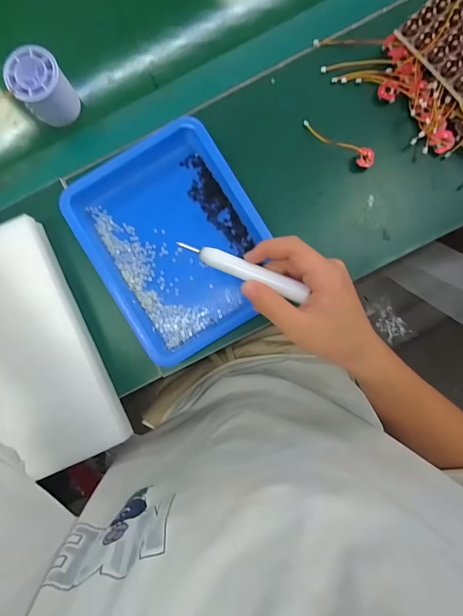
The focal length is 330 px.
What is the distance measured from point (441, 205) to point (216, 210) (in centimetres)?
25.1

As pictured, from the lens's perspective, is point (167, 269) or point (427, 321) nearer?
point (167, 269)

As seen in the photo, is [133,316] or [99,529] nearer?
[99,529]

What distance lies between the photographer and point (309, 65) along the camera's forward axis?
362mm

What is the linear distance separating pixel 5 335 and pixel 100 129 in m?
0.26

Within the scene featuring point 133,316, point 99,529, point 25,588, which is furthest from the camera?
point 133,316

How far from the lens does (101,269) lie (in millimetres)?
342

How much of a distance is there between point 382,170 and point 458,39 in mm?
134

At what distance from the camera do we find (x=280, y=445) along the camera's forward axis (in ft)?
0.92

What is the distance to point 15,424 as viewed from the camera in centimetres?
32.0

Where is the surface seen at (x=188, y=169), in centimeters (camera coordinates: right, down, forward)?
(-4.8, -15.4, 36.2)

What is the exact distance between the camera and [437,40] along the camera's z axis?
321mm

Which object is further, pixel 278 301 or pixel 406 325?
pixel 406 325

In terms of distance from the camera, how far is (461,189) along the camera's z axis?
0.36m

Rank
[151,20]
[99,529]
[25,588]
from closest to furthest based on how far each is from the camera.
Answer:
[25,588], [99,529], [151,20]

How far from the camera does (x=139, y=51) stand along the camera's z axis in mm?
706

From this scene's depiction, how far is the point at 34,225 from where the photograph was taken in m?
0.34

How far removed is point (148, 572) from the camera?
0.608 ft

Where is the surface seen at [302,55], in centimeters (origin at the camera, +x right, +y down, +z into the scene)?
(8.0, -28.4, 36.5)

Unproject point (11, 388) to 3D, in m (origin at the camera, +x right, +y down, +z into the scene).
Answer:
(-0.216, 0.080, 0.320)

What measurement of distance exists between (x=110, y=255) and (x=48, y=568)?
27.2 centimetres

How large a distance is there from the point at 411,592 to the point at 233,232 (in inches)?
12.25

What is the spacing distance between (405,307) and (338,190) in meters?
0.84
